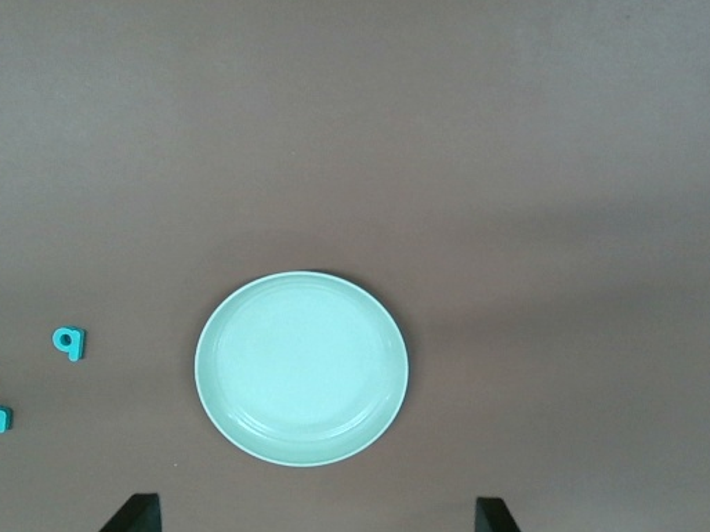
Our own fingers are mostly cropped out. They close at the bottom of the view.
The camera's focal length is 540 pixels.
Give the horizontal offset in the image from the fingertips to the mint-green plate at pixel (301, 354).
A) 4.0 cm right B) 4.0 cm left
=> B)
What's the range from the camera to the mint-green plate?
A) 130.3 cm B) 82.1 cm C) 51.7 cm
=> C)
